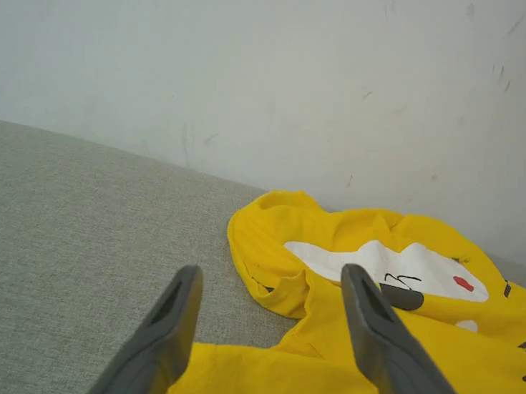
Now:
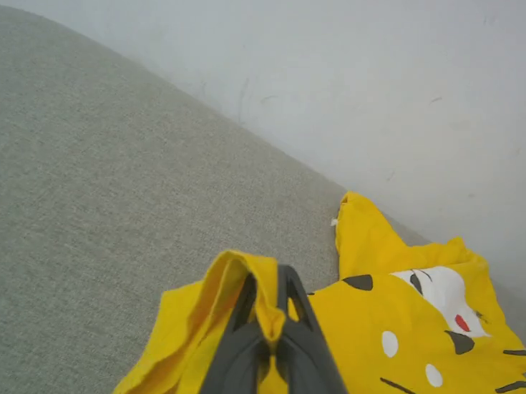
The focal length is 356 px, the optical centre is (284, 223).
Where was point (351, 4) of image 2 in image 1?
[258, 29]
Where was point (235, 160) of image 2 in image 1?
[176, 193]
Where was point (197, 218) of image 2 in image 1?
[135, 250]
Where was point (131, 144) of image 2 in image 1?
[58, 198]
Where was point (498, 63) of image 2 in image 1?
[412, 44]
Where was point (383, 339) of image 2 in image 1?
hidden
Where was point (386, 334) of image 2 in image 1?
hidden
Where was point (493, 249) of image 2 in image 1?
[476, 224]
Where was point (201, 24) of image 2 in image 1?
[128, 86]
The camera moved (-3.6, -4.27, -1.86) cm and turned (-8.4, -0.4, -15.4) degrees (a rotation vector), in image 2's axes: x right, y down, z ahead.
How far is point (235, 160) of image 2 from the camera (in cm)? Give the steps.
Same point in image 1: (176, 193)
Lens distortion: small
Without the rotation = (176, 193) rotated by (8.4, 0.4, 15.4) degrees = (195, 112)
Parallax in y = 112 - 160 = -48 px
Pixels from centre = 112 - 223 = -111 px
Depth = (focal length * move down - pixels from centre * move ahead) / parallax = (356 * (-4.27) - (-111) * (-1.86)) / (-48) = (-1520.12 - 206.46) / (-48) = -1726.58 / (-48) = 36.0 cm
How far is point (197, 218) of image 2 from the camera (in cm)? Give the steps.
Same point in image 1: (135, 250)
Lens distortion: small
Without the rotation = (135, 250) rotated by (8.4, 0.4, 15.4) degrees = (142, 158)
Parallax in y = 158 - 218 = -60 px
Pixels from centre = 158 - 223 = -65 px
Depth = (focal length * move down - pixels from centre * move ahead) / parallax = (356 * (-4.27) - (-65) * (-1.86)) / (-60) = (-1520.12 - 120.9) / (-60) = -1641.02 / (-60) = 27.4 cm
